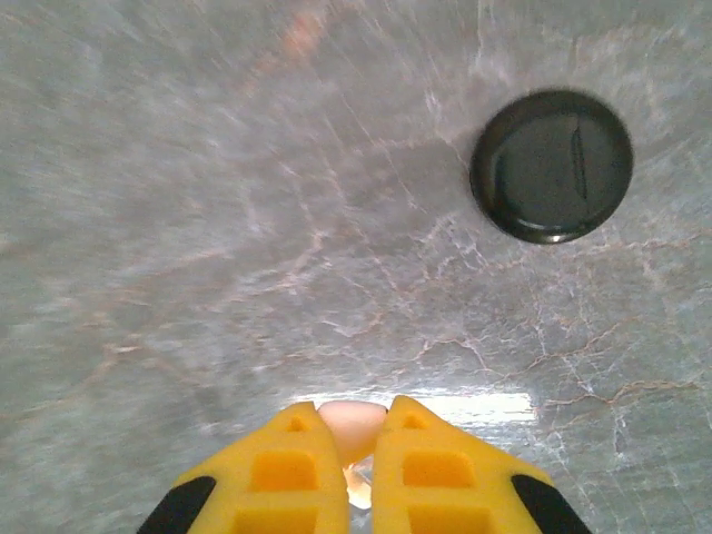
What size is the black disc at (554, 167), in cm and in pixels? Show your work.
Actual size ≈ 4.7 cm
Edges: (500, 113), (606, 219)
Size in pixels = sqrt((606 - 500)^2 + (219 - 113)^2) = 150 px
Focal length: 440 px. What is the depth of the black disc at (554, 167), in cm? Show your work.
Distance = focal length * actual size / size in pixels = 440 * 4.7 / 150 = 13.8 cm
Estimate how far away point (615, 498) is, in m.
0.173
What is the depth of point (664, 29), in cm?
13.9
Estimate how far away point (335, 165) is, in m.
0.161
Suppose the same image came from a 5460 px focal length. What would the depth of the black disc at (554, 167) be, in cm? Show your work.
Distance = focal length * actual size / size in pixels = 5460 * 4.7 / 150 = 171.1 cm
